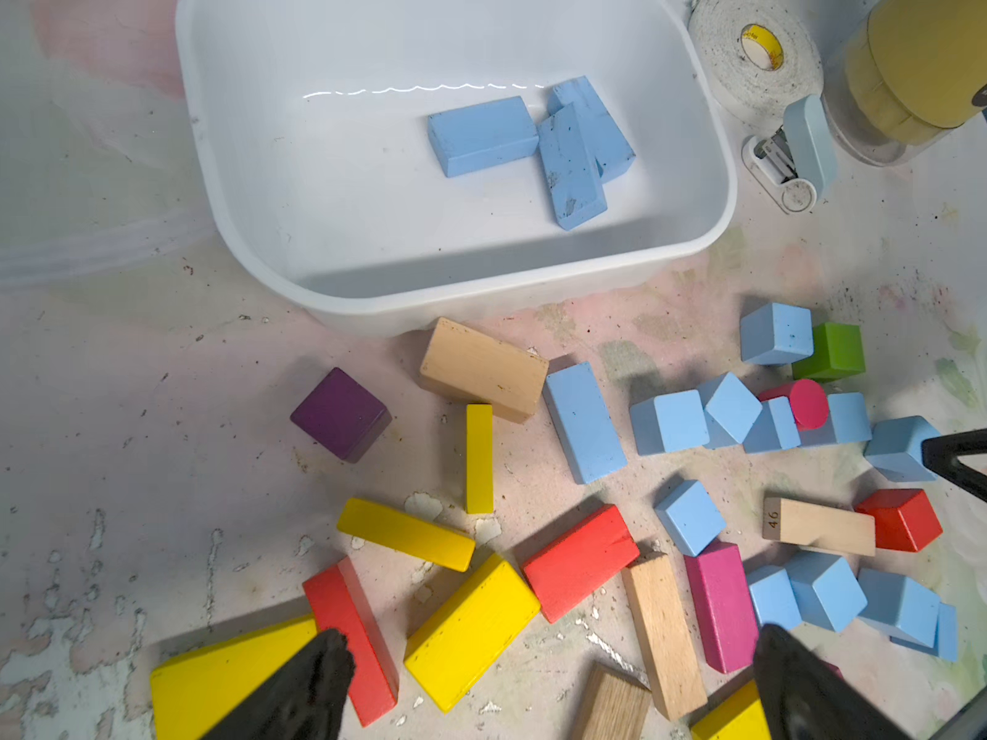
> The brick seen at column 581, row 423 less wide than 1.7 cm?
no
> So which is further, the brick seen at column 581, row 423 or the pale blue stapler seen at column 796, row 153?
I think the pale blue stapler.
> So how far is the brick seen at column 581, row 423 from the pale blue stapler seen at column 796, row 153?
Around 9.5 in.
